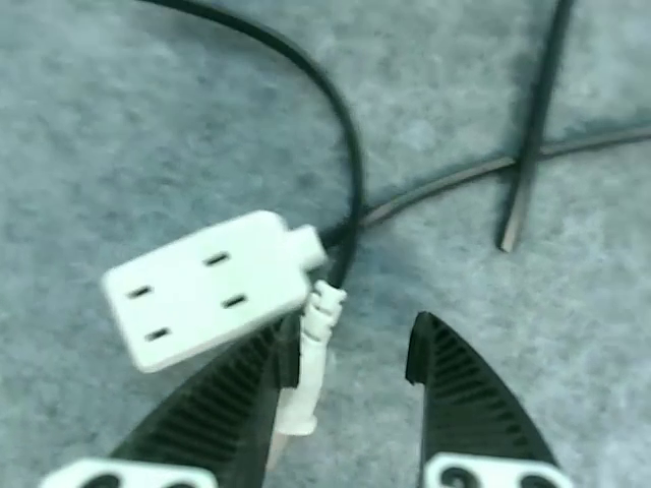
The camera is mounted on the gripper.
Prompt: Depth of the small white two-prong plug at x=309, y=358 from the viewer? Answer in a sentence.
Response: I'd say 120 mm.

Prompt: What's the straight distance from the white multi-slot outlet block at x=198, y=295 over to the spot at x=590, y=77? Tell me briefly.
Response: Around 118 mm, point to point.

Prompt: Distance from camera to the white multi-slot outlet block at x=198, y=295: does it exceed 58 mm? Yes or no?
Response: yes

